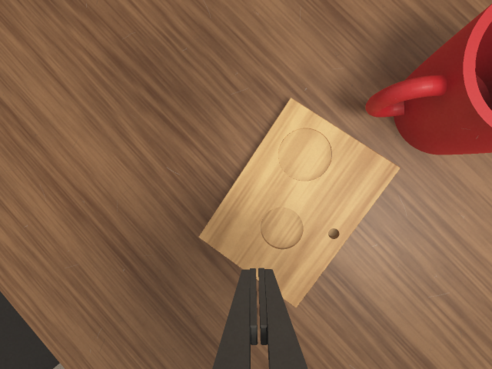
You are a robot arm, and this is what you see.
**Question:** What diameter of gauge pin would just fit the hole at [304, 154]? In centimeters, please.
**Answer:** 4 centimeters

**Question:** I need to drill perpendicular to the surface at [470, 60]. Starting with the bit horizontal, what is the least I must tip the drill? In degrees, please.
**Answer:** 90°

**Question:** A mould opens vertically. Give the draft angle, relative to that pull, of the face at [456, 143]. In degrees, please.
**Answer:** 1°

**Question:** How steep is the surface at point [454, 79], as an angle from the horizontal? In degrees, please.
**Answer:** 90°

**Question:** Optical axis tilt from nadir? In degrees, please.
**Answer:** 10°

